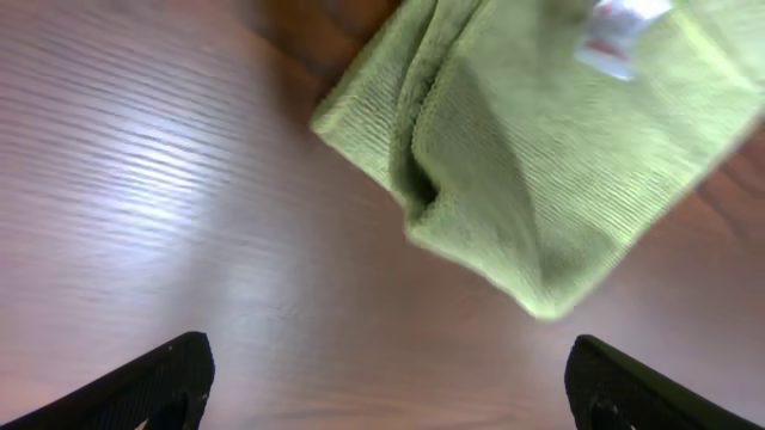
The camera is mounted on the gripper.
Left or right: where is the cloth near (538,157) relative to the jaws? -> Right.
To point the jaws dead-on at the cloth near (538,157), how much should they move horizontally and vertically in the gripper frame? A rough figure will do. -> Right by 0.07 m, then up by 0.02 m.
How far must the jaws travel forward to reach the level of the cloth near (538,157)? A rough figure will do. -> 0.09 m.
